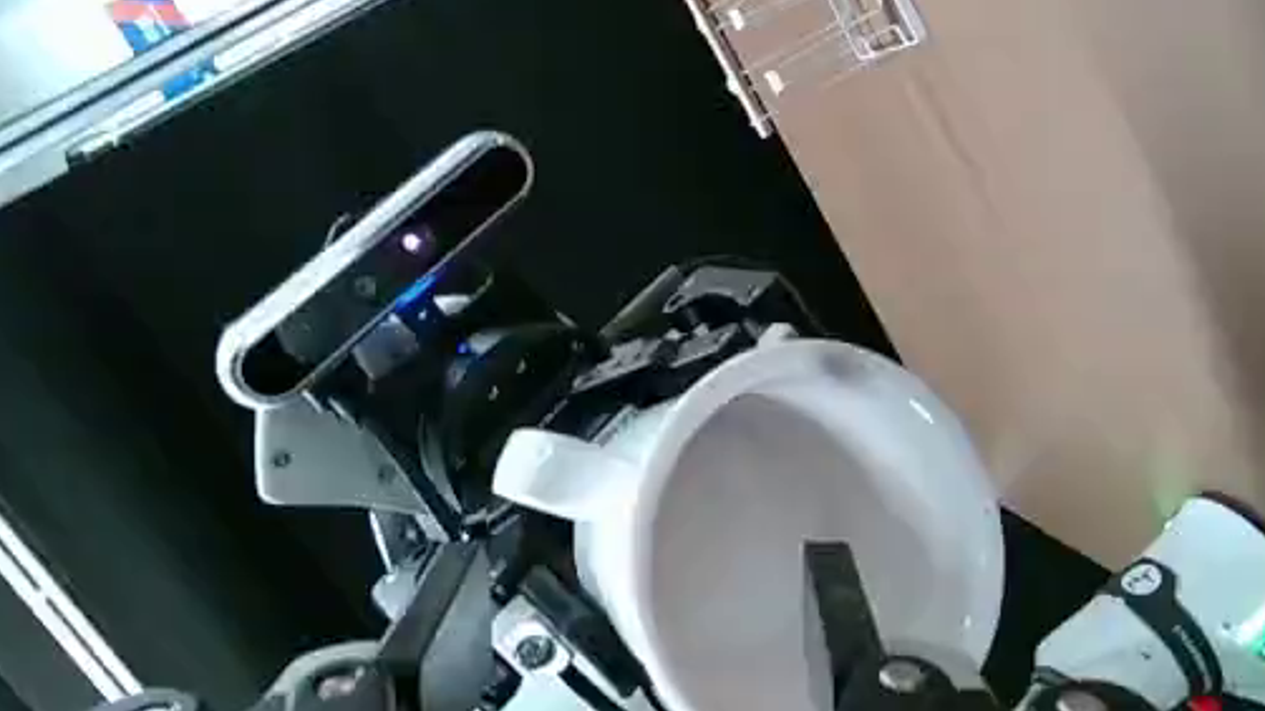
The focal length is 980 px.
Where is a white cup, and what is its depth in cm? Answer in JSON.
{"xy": [807, 439], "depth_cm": 20.6}
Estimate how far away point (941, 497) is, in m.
0.190
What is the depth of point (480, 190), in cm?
27.8
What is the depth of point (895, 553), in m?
0.197
